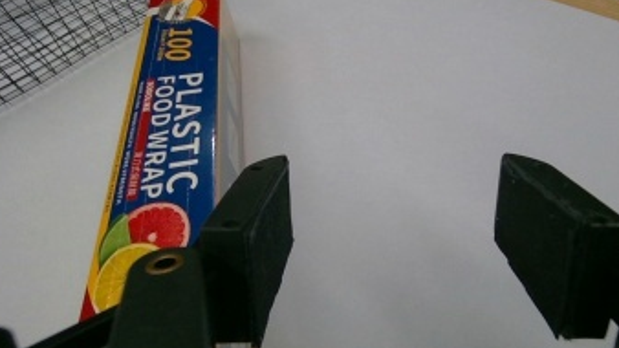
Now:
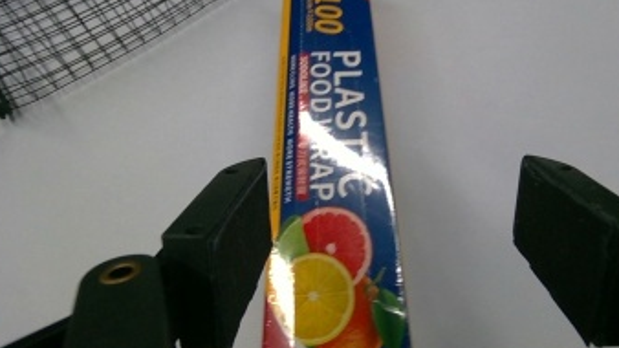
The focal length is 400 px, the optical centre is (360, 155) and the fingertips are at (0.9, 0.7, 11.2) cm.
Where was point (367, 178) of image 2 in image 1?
[194, 175]
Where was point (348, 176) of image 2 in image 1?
[177, 176]
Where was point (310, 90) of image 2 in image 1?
[152, 108]
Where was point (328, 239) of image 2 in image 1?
[151, 229]
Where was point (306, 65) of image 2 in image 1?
[152, 88]
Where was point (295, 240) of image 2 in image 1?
[120, 235]
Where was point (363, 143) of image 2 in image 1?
[194, 147]
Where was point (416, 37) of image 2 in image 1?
[283, 63]
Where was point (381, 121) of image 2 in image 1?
[215, 128]
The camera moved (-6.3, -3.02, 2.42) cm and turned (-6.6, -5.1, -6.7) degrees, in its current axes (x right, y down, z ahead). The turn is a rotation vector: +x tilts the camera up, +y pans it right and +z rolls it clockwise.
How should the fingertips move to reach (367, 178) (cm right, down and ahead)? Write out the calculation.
In image 1: (194, 175)
Lens distortion: small
Corrected for the turn = (194, 175) rotated by (6.6, 5.1, 6.7) degrees = (235, 112)
Disparity in x = 235 − 367 = -132 px
Pixels from centre = 235 − 360 = -125 px
Depth = (focal length × move right − pixels from centre × move ahead) ÷ disparity = (400 × (-6.3) − (-125) × 2.42) ÷ (-132) = (-2520 − (-302.5)) ÷ (-132) = -2217.5 ÷ (-132) = 16.8 cm
Right of the camera = (x − centre x) × depth ÷ focal length = (367 − 360) × 16.8 ÷ 400 = 0.3 cm
Down from the camera = (y − centre y) × depth ÷ focal length = (178 − 155) × 16.8 ÷ 400 = 1.0 cm
From the fingertips = (right, down, depth) − fingertips = (0.3, 1.0, 16.8) − (0.9, 0.7, 11.2) = (-0.6, 0.3, 5.6) cm
Is that point where the fingertips would close? no
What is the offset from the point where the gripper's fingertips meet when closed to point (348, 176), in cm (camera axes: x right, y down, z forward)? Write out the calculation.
In image 1: (177, 176)
Lens distortion: small
Corrected for the turn = (177, 176) rotated by (6.6, 5.1, 6.7) degrees = (219, 111)
Disparity in x = 219 − 348 = -129 px
Pixels from centre = 219 − 360 = -141 px
Depth = (focal length × move right − pixels from centre × move ahead) ÷ disparity = (400 × (-6.3) − (-141) × 2.42) ÷ (-129) = (-2520 − (-341.22)) ÷ (-129) = -2178.78 ÷ (-129) = 16.9 cm
Right of the camera = (x − centre x) × depth ÷ focal length = (348 − 360) × 16.9 ÷ 400 = -0.5 cm
Down from the camera = (y − centre y) × depth ÷ focal length = (176 − 155) × 16.9 ÷ 400 = 0.9 cm
From the fingertips = (right, down, depth) − fingertips = (-0.5, 0.9, 16.9) − (0.9, 0.7, 11.2) = (-1.4, 0.2, 5.7) cm
Is that point where the fingertips would close? no
